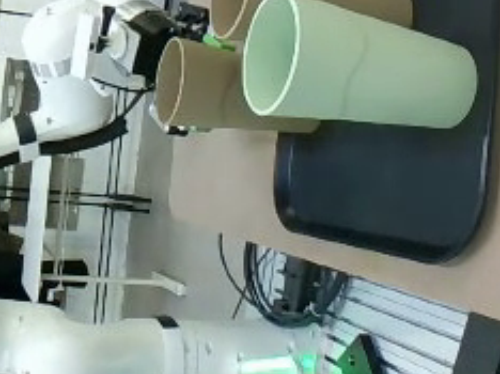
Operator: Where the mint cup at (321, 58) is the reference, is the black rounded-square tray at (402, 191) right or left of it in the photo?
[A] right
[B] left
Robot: A
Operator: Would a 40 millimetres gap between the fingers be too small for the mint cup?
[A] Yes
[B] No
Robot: A
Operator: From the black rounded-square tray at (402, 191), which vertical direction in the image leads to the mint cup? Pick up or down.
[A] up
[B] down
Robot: A
